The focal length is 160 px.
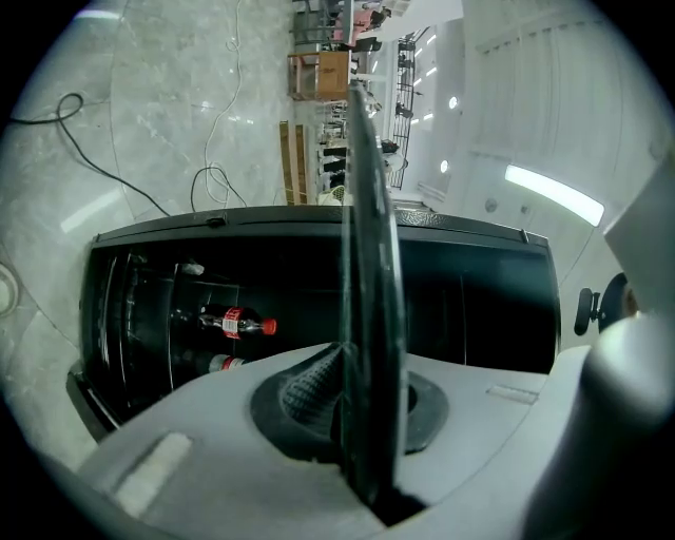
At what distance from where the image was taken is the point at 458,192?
2.293 m

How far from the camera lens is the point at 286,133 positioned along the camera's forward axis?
4.521ft

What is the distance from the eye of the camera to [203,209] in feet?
2.005

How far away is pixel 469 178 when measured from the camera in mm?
2067

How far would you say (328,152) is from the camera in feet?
8.566

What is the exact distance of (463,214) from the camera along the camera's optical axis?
93.00 inches

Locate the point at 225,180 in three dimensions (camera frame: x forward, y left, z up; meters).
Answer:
(0.729, 0.652, 0.487)

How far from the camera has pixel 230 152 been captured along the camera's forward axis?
2.343ft

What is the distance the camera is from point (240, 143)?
31.15 inches

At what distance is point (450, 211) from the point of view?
8.277ft
